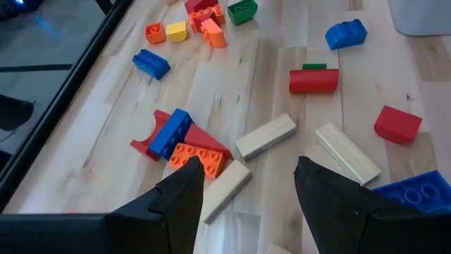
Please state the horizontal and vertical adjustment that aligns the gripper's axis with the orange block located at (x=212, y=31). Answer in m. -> To line the gripper up with the orange block located at (x=212, y=31) in its own frame, it should move 0.037 meters left and 0.079 meters up.
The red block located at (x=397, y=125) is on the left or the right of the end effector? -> Looks like right.
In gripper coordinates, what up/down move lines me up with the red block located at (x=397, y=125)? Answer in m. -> The up/down move of the end effector in its own frame that lines it up with the red block located at (x=397, y=125) is 0.025 meters down.
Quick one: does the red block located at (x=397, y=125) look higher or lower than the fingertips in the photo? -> The red block located at (x=397, y=125) is higher in the photo.
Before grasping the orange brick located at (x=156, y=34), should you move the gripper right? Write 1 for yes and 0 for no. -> 0
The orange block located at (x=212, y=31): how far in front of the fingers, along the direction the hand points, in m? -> The orange block located at (x=212, y=31): 0.315 meters.
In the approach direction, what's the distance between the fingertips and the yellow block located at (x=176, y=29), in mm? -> Looks like 362 millimeters.
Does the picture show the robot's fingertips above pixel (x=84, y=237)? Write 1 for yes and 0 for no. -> 1.
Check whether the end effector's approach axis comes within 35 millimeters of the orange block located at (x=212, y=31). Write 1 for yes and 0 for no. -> 0
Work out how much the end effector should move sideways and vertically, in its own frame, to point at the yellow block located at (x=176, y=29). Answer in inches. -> To line the gripper up with the yellow block located at (x=176, y=29) in its own frame, it should move 4.2 inches left and 3.4 inches up.
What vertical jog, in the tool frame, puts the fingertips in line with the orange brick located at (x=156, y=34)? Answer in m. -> The up/down move of the end effector in its own frame that lines it up with the orange brick located at (x=156, y=34) is 0.076 meters up.
